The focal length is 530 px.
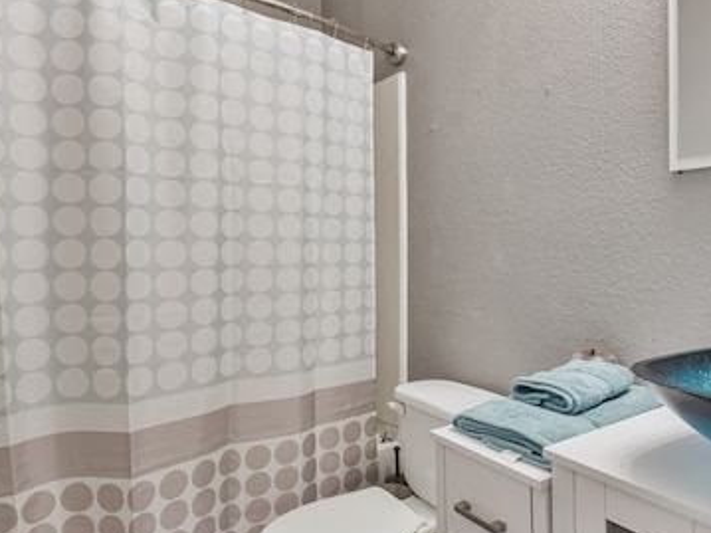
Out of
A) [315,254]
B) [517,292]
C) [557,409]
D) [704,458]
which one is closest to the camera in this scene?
[704,458]

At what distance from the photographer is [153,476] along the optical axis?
1.64 m

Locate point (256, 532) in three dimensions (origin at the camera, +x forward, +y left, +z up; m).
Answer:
(1.81, 0.29, -0.84)

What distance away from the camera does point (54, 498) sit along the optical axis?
161cm

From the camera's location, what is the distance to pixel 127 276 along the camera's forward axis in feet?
5.21

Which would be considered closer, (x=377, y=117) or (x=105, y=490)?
(x=105, y=490)

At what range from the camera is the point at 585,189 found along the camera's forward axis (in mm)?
1314

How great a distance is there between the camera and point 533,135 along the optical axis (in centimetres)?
146

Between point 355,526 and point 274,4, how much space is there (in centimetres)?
157

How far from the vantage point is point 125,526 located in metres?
1.61

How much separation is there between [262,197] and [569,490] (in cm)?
128

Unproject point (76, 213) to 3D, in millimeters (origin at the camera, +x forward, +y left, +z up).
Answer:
(1583, 709, 145)

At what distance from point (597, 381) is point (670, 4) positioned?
85 cm

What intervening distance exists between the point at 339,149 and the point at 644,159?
3.47ft

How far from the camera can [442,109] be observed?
1830mm

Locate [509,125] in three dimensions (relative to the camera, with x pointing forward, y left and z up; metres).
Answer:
(1.54, -0.47, 0.43)

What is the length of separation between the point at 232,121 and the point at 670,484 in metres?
1.51

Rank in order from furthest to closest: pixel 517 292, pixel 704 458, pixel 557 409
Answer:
pixel 517 292
pixel 557 409
pixel 704 458

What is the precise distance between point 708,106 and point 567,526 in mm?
895

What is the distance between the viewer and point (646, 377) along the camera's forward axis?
0.73 meters

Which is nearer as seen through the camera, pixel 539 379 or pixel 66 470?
pixel 539 379

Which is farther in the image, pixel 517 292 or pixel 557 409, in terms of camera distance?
pixel 517 292

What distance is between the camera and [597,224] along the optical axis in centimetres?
128
